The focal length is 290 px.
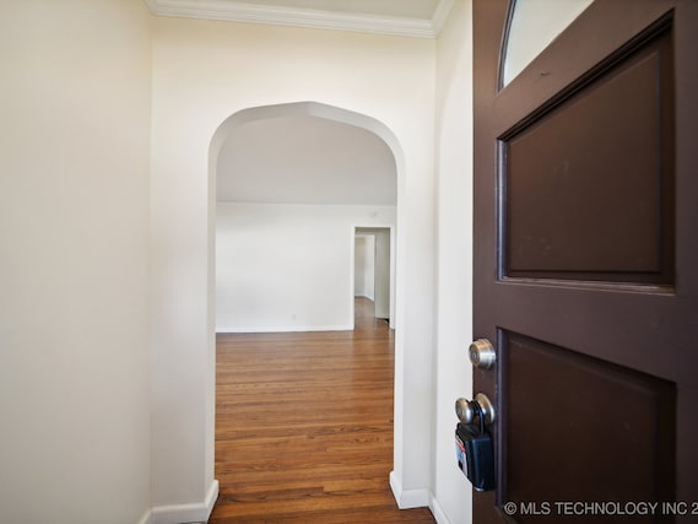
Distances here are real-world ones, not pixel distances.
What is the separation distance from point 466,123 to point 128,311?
1.54 meters

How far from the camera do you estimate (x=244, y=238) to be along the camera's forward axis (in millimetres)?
4862

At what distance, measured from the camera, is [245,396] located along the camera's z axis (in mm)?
2557

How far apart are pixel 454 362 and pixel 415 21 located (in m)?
1.58

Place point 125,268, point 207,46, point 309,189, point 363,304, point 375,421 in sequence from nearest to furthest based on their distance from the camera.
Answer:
point 125,268, point 207,46, point 375,421, point 309,189, point 363,304

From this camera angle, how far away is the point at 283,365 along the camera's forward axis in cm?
338

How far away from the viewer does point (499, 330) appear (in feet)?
2.14

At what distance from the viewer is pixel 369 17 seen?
1.36 metres

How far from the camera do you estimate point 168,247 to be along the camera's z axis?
1.26m

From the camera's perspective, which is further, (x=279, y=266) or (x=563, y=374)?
(x=279, y=266)

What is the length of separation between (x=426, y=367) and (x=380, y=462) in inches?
30.7

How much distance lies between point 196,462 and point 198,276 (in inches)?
33.6

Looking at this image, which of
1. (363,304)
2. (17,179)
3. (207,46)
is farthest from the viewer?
(363,304)

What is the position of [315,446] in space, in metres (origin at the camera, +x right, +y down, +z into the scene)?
(-0.23, 1.22, 1.89)

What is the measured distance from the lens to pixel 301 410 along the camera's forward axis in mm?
2342

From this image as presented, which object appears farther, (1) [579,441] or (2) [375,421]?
(2) [375,421]

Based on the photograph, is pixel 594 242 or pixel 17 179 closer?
pixel 594 242

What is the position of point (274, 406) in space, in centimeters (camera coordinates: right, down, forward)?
(-64, 123, 239)

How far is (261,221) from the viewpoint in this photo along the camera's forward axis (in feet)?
16.0

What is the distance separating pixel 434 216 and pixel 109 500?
1.75 meters

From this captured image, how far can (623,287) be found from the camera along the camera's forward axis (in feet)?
1.34

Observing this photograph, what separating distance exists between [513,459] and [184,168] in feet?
4.98

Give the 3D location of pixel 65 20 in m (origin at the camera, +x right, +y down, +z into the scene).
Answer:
(-0.86, -0.73, 0.82)
